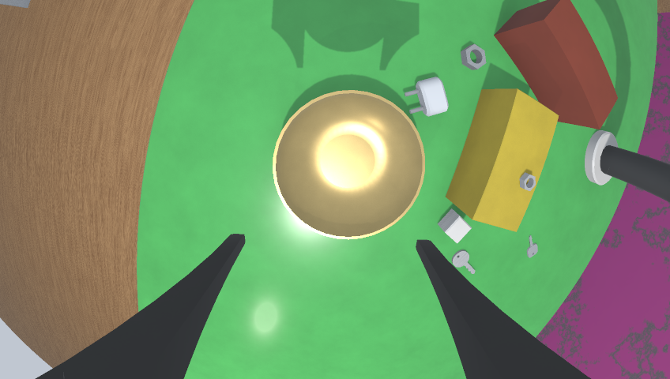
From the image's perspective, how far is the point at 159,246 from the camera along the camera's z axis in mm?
326

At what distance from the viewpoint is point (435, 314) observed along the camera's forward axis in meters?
0.377

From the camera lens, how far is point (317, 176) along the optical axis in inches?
11.80

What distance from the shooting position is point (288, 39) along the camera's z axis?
0.844ft

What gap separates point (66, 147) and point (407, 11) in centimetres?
179.0

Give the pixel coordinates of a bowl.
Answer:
[348,164]

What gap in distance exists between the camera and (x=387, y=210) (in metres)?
0.294

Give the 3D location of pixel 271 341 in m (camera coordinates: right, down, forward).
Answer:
(-0.101, 0.241, 0.382)

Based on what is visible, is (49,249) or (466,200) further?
(49,249)

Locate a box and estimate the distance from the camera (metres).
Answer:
(502, 157), 0.230 metres

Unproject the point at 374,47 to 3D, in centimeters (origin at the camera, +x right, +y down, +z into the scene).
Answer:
(4.2, -15.0, 26.3)

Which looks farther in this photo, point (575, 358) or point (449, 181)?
point (575, 358)

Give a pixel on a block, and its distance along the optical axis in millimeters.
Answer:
(454, 226), 300 millimeters

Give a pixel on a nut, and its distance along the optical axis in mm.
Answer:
(530, 182), 235 mm

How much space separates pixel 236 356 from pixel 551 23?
0.628 m

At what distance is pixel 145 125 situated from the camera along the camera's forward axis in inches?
40.57

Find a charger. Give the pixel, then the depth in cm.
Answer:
(430, 96), 26.0 cm

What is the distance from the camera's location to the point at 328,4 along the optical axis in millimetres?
247

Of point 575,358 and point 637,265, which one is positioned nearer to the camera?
point 637,265

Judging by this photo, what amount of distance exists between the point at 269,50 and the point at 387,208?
0.698 ft

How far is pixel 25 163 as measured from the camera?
102.0 centimetres

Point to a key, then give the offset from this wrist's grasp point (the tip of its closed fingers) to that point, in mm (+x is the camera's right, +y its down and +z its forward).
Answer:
(462, 260), offset (178, 77, 234)

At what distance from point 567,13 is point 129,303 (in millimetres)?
2189
